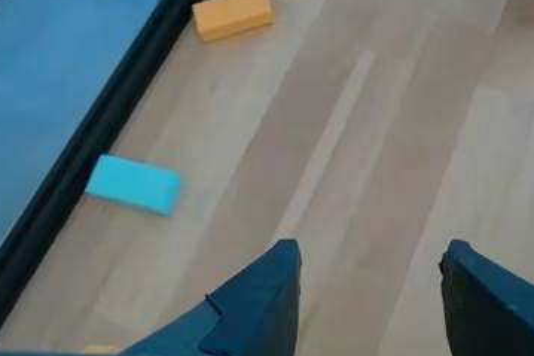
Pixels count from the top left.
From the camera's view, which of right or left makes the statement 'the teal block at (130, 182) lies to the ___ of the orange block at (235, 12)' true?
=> left
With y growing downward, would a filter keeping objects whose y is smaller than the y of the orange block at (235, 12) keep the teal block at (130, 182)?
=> no
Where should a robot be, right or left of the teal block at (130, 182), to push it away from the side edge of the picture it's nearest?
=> left
